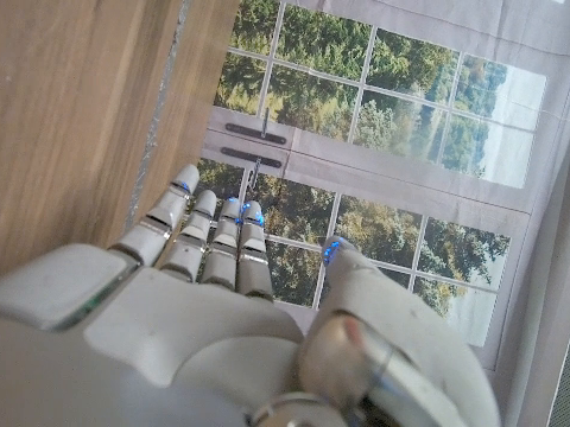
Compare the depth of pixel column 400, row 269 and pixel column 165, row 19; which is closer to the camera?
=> Pixel column 165, row 19 is nearer the lens.
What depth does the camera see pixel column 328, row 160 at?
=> Roughly 56.5 cm from the viewpoint.
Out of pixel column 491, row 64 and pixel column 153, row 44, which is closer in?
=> Going with pixel column 153, row 44.
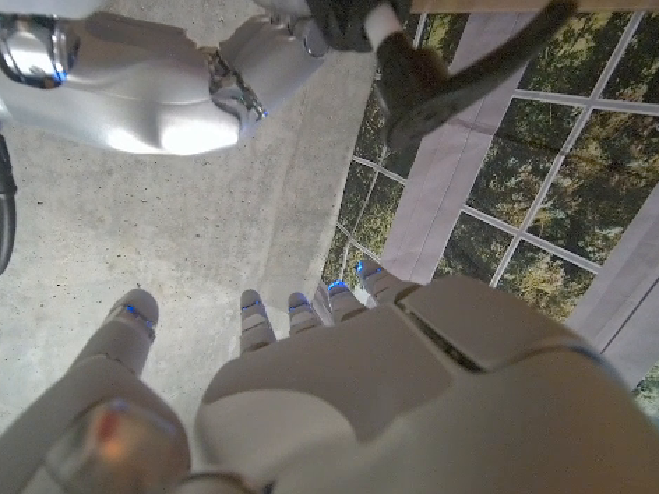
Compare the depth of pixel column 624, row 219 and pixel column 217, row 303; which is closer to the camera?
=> Pixel column 624, row 219 is nearer the lens.
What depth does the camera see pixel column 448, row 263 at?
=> Roughly 68.4 cm from the viewpoint.
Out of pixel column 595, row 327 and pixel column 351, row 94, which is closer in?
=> Going with pixel column 595, row 327.
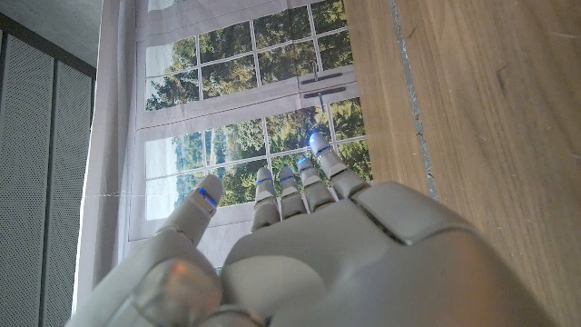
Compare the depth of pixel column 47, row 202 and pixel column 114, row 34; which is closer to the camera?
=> Pixel column 114, row 34 is nearer the lens.
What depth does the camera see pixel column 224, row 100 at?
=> Roughly 64.9 cm from the viewpoint.
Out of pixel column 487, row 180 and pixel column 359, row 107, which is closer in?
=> Going with pixel column 487, row 180.
